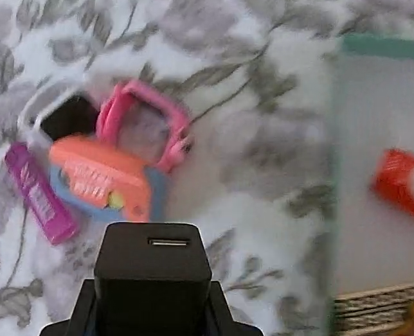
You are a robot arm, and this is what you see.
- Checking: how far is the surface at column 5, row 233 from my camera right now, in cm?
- 23.3 cm.
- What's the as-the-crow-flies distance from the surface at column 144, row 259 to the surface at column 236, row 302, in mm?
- 101 mm.
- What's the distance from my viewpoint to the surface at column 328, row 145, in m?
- 0.216 m.
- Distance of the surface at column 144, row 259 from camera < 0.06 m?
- No.
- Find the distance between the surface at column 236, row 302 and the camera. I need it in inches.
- 7.6 in.
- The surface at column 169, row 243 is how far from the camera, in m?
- 0.115 m.
